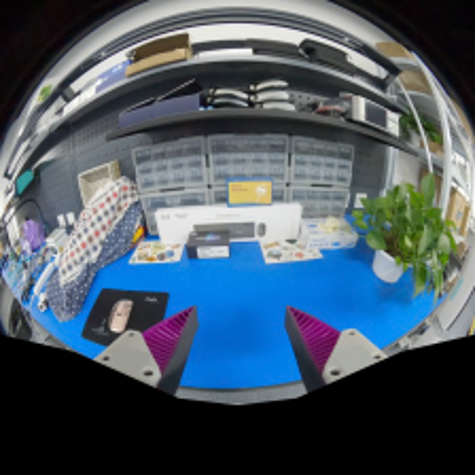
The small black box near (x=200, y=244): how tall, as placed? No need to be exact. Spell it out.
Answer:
Fifty-seven millimetres.
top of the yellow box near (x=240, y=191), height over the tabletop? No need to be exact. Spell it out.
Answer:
Two hundred thirty millimetres.
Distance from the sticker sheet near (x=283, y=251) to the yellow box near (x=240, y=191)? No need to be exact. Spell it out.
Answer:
Two hundred fifty-four millimetres.
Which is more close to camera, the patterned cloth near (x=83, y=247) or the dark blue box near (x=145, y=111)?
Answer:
The dark blue box.
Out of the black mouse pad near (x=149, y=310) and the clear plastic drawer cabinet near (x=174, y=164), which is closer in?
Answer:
The black mouse pad.
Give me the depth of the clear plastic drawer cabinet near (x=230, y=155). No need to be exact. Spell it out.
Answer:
Six hundred one millimetres.
